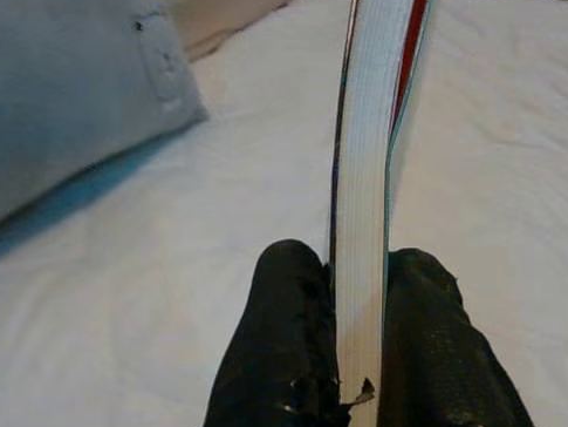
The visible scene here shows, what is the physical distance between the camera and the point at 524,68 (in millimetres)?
675

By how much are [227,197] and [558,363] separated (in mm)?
282

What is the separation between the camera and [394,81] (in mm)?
74

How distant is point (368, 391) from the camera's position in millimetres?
70

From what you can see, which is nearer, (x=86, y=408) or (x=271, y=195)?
(x=86, y=408)

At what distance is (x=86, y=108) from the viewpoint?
361mm

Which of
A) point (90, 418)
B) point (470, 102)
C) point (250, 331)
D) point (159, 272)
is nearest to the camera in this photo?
point (250, 331)

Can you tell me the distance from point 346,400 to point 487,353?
2.2cm

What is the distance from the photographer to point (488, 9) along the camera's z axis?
34.48 inches

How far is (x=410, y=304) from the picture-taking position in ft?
0.228

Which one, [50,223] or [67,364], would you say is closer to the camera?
[67,364]

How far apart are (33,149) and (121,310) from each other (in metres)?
0.126

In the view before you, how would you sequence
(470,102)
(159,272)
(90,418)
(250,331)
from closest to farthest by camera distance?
(250,331), (90,418), (159,272), (470,102)

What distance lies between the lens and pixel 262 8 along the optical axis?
836 mm

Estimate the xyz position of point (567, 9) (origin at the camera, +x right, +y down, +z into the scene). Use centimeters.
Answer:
(53.2, -38.2, 87.0)

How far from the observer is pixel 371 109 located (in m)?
0.074

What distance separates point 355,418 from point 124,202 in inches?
14.98

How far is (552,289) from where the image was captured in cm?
34.4

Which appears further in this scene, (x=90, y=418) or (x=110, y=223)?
(x=110, y=223)

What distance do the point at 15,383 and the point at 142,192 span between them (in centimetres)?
18.7

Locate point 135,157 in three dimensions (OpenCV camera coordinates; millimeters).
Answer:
(-143, -53, 464)

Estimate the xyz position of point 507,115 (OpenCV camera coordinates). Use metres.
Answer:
(0.270, -0.118, 0.563)

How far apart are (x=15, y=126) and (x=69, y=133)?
1.51 inches
